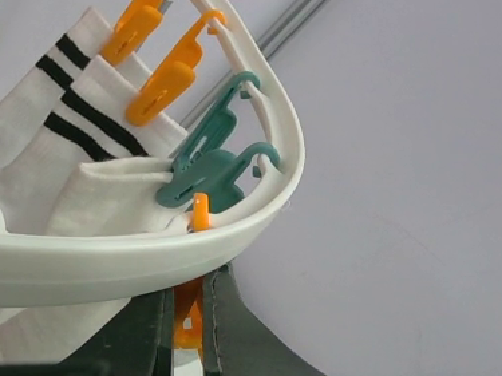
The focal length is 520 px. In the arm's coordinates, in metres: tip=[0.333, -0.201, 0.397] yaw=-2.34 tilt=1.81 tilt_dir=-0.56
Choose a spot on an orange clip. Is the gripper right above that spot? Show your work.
Orange clip: at (174, 75)
Where the gripper would land: (189, 274)
Error right in the picture ≈ -0.013 m
Error up in the picture ≈ 0.147 m
Picture right, in the arm's axes = (cos(yaw), sin(yaw)) = (cos(-2.34), sin(-2.34)) = (-0.696, -0.718)
Picture up, in the arm's axes = (-sin(yaw), cos(yaw)) = (0.718, -0.696)
Move = error right * picture right + error up * picture up = -0.013 * (-0.696, -0.718) + 0.147 * (0.718, -0.696) = (0.115, -0.093) m
Goal = tip + move = (0.333, -0.201) + (0.115, -0.093) = (0.448, -0.294) m
Length of the move = sqrt(0.115^2 + (-0.093)^2) = 0.148 m
Lined up (within 0.02 m)? 0.148 >= 0.02, so no
